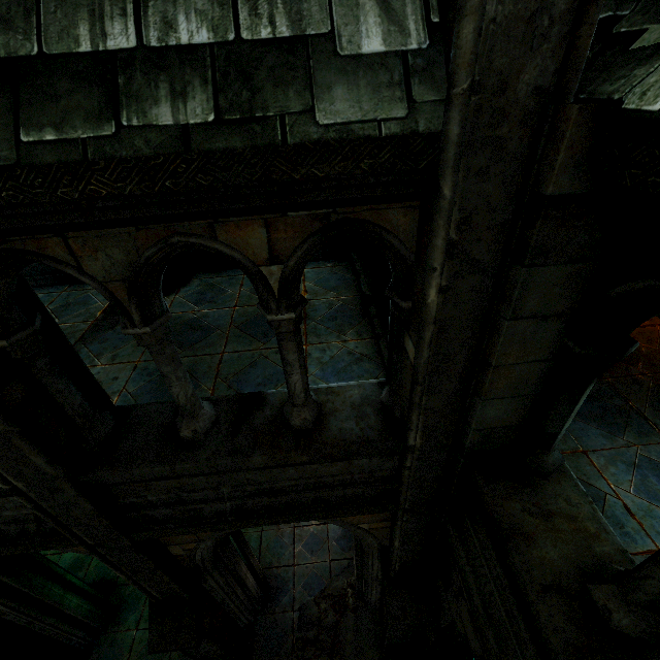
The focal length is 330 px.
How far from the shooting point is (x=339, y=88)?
138 centimetres

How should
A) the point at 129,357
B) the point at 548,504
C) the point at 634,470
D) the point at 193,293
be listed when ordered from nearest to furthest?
the point at 548,504
the point at 634,470
the point at 129,357
the point at 193,293

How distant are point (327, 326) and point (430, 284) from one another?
13.4ft

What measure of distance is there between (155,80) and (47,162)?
0.55 meters

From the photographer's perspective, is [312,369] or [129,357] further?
[129,357]

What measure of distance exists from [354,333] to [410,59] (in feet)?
14.3

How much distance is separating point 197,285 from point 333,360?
4.00m

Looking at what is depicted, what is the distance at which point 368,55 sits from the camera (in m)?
1.38

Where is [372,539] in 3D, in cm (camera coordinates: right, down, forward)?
(59, 290, 457)

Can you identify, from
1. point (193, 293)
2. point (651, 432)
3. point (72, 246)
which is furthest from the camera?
point (193, 293)

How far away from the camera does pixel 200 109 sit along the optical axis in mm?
1367

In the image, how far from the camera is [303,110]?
4.50 feet

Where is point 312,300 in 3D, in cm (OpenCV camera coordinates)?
(-34, -58, 650)

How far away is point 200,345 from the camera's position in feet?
18.3

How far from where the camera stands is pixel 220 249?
192 centimetres

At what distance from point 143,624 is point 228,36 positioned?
9713 mm

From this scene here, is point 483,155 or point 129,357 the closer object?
point 483,155

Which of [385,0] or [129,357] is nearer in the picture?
[385,0]

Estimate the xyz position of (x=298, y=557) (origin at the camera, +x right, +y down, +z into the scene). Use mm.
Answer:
(-722, 5219, 7574)

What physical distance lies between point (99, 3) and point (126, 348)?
17.3 feet

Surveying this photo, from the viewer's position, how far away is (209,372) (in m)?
5.05

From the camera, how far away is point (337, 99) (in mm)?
1378

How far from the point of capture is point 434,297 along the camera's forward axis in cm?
181
